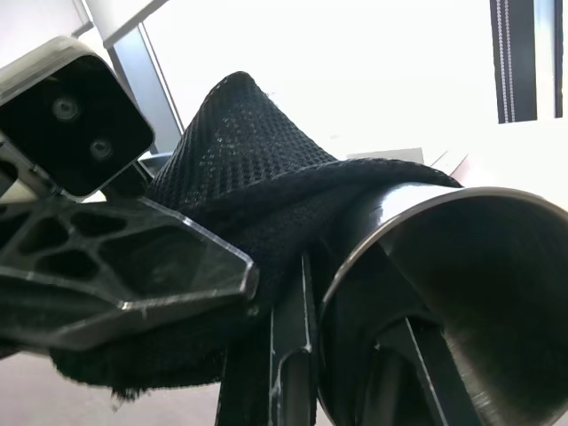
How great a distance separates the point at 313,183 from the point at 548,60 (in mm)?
830

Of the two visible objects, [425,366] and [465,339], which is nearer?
[425,366]

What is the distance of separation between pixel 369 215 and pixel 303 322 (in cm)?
2.4

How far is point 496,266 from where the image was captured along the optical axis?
3.77 inches

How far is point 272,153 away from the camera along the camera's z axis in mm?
90

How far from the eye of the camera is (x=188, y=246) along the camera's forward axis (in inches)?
2.48

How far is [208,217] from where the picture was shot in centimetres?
7.6

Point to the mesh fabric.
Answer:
(239, 152)

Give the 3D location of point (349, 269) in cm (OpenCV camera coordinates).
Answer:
(1.3, 1.0, 6.3)

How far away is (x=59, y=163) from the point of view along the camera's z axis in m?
0.12

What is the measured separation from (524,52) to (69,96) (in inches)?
30.19

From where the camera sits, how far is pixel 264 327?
0.197 feet

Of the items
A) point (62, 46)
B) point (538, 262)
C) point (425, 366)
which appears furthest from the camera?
point (62, 46)

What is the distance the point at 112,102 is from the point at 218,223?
0.242 feet

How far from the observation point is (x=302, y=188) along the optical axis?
0.07 meters

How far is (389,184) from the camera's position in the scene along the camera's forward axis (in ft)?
0.25

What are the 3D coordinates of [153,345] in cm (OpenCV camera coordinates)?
(-2.2, 2.3, 6.2)
